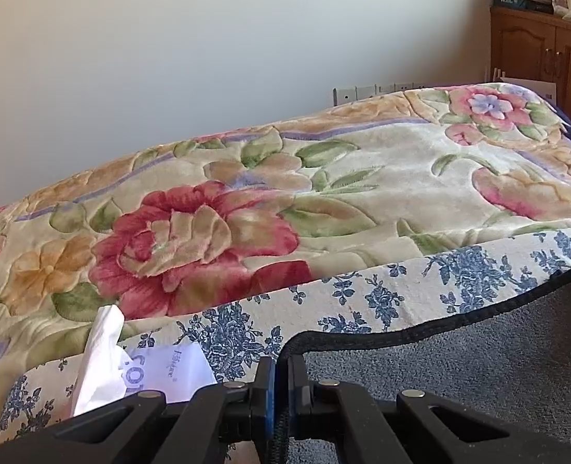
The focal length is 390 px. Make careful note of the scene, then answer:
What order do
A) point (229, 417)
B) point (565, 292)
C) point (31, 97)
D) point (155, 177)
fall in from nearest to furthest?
point (229, 417) → point (565, 292) → point (155, 177) → point (31, 97)

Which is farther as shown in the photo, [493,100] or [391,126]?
[493,100]

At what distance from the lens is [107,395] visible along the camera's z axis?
166 millimetres

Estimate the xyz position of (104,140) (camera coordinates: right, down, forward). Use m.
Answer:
(-0.660, -0.350, 1.290)

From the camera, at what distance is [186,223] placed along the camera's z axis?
1.580 feet

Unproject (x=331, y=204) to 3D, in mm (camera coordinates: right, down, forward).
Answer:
(56, -34, 474)

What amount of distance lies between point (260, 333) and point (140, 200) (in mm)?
337

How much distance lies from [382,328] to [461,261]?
10.1 centimetres

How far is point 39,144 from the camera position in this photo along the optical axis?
4.000 ft

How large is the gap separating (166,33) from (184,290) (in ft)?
3.63

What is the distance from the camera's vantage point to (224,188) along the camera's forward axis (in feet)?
1.76

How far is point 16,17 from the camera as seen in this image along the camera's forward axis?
94.0 centimetres

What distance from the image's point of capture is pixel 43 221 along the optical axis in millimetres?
542

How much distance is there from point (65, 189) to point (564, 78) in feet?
4.95

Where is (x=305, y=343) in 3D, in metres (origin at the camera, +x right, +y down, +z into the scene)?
(0.010, 0.054, 0.182)

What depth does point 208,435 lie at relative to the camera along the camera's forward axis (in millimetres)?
70

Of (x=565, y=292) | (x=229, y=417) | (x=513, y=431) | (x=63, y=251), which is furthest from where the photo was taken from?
(x=63, y=251)

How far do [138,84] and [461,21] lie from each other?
49.80 inches

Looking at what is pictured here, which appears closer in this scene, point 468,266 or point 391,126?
point 468,266

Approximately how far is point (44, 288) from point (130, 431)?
43.4 centimetres

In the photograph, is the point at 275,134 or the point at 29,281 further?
the point at 275,134

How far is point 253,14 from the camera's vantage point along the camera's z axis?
1.17 meters

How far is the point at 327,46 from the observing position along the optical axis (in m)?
1.29
